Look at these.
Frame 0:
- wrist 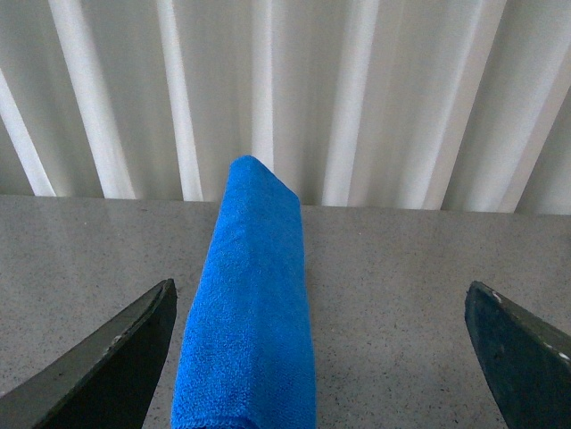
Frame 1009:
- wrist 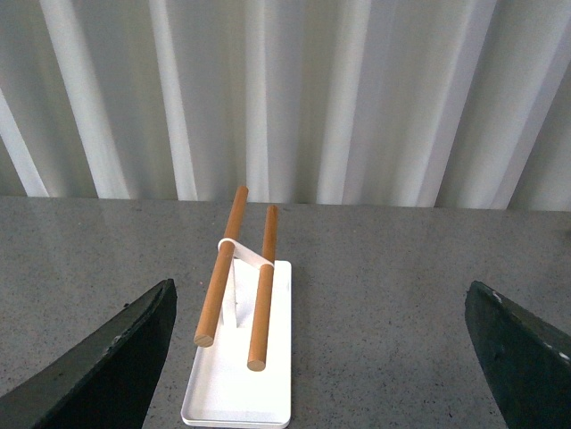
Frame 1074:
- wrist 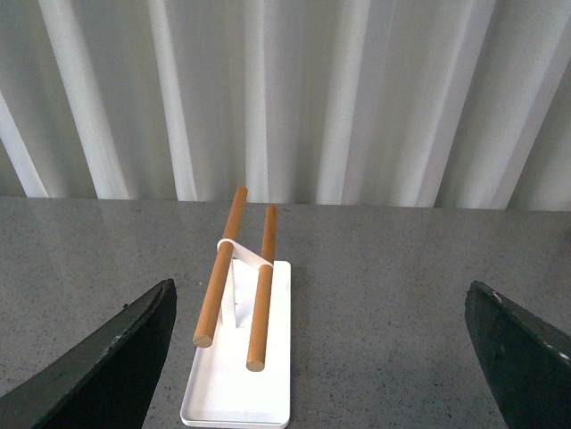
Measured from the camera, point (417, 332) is 442 mm away.
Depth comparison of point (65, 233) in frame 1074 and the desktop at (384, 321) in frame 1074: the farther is point (65, 233) in frame 1074.
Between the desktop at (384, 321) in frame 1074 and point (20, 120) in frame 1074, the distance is 677 mm.
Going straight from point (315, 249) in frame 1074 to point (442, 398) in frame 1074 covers 282 mm.
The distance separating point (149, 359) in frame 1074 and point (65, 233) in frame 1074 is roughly 613 mm.
